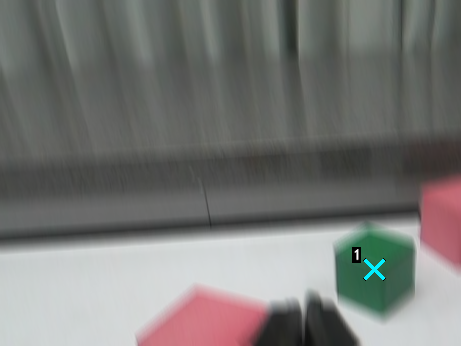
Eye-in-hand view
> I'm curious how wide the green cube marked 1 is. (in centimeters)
6.3
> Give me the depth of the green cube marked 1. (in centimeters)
38.1
